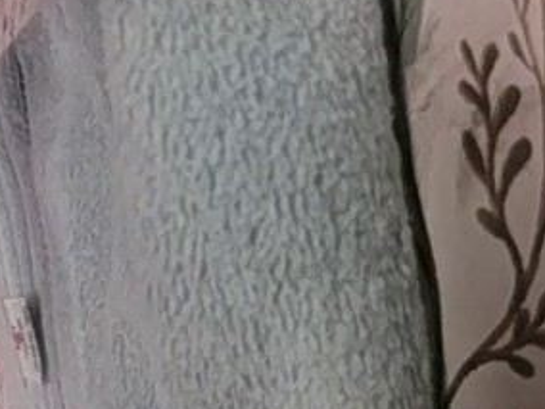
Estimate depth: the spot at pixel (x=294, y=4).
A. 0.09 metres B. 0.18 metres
A
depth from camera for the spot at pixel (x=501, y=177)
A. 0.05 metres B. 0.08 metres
B
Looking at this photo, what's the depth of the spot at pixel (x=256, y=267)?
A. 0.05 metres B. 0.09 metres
B
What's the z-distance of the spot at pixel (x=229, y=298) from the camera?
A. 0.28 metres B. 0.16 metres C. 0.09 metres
C
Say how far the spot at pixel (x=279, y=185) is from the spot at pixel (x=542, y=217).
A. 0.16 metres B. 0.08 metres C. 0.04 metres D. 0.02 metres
C
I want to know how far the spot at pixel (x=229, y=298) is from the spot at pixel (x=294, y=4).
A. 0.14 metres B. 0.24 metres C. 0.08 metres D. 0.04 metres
D
